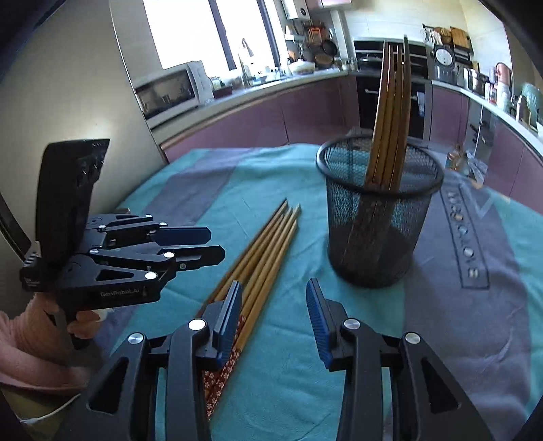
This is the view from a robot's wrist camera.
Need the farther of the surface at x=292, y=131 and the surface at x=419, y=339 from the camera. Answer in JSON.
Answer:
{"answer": "surface at x=292, y=131"}
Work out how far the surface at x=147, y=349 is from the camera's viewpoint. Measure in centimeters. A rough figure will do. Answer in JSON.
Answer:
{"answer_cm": 6}
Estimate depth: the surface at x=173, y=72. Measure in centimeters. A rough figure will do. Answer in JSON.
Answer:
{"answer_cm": 60}
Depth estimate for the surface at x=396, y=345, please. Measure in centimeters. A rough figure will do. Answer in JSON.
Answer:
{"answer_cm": 7}
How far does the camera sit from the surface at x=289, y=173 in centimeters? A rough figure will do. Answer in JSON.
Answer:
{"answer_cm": 28}
